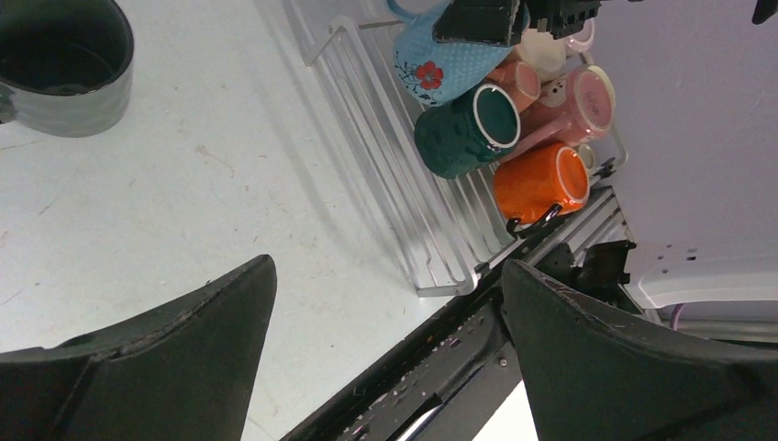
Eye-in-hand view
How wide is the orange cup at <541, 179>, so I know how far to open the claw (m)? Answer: 0.112 m
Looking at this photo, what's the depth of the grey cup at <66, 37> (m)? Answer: 0.303 m
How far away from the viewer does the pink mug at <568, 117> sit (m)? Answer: 0.446 m
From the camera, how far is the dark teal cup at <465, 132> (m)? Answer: 0.386 m
